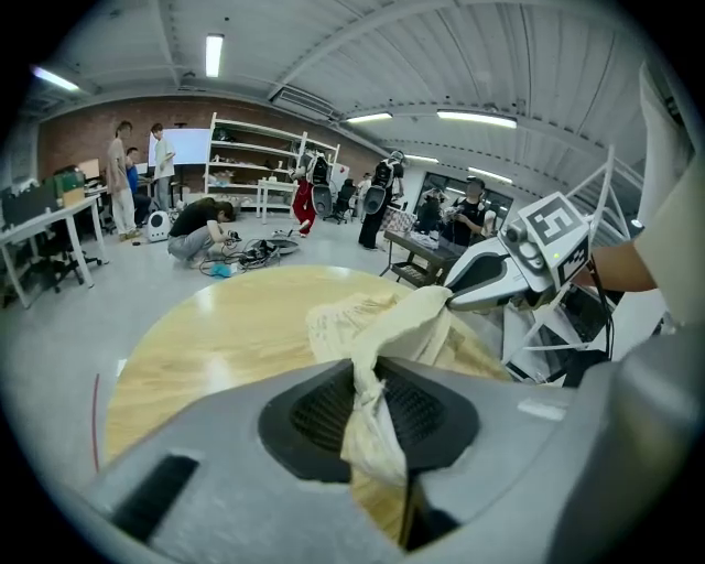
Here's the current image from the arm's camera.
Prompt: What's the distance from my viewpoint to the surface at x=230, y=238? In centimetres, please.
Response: approximately 149.8 centimetres

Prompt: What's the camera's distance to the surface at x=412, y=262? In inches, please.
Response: approximately 72.4 inches

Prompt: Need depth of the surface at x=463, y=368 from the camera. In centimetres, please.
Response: approximately 22.4 centimetres

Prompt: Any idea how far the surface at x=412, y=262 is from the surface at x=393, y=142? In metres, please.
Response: approximately 5.082 metres

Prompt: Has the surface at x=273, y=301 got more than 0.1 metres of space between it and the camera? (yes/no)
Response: yes

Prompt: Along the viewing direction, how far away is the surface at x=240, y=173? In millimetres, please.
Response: approximately 2849 millimetres

